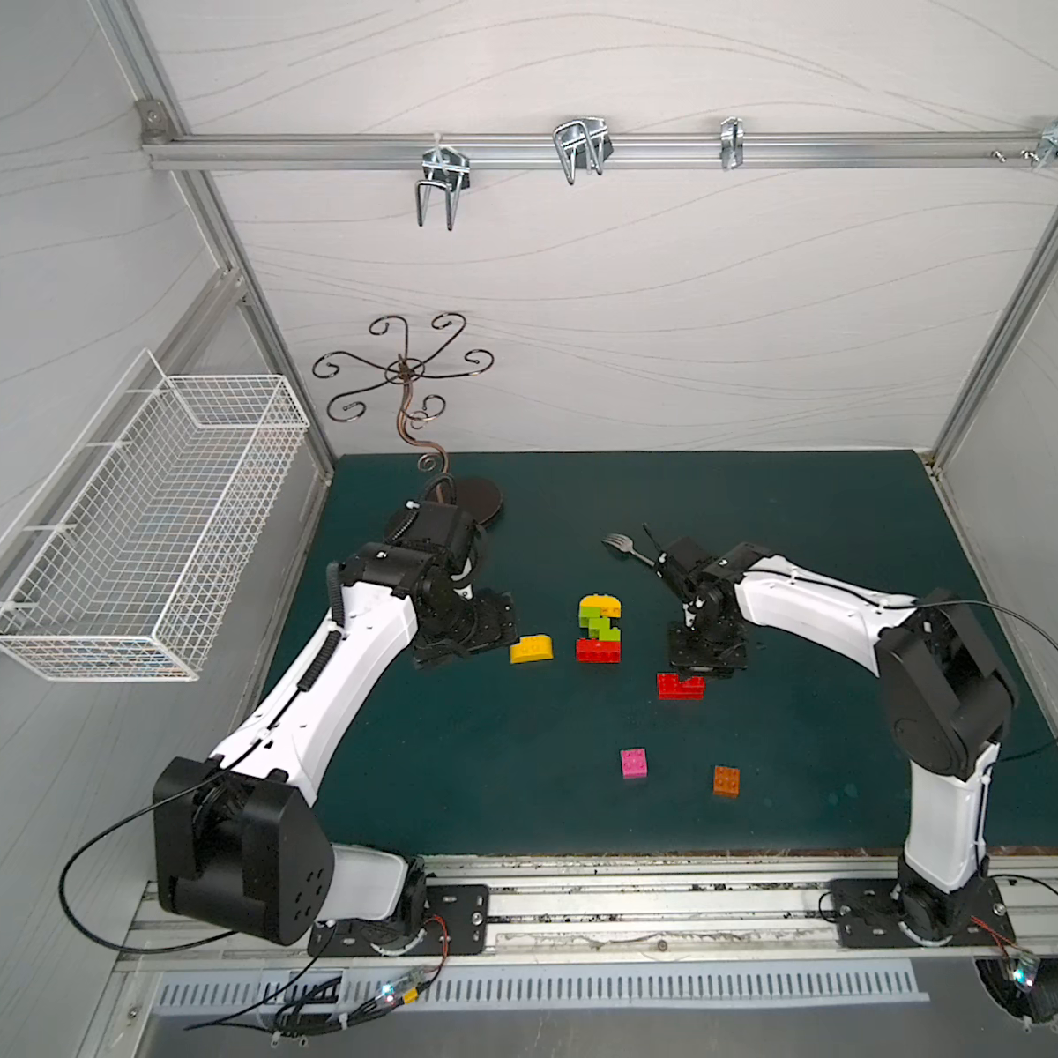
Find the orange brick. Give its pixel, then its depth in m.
(726, 778), 0.841 m
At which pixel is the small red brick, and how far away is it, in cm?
(591, 651), 95.9 cm
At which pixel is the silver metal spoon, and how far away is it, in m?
(622, 543), 1.102 m
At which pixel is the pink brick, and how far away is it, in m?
(635, 763), 0.857 m
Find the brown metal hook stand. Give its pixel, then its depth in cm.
(480, 501), 114.1 cm
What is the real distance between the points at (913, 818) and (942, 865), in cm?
5.2
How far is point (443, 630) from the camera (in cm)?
68.0
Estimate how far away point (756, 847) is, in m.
0.81
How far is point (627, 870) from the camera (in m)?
0.81
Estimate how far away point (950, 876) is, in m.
0.62
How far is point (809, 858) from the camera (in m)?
0.80
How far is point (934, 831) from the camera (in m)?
0.61
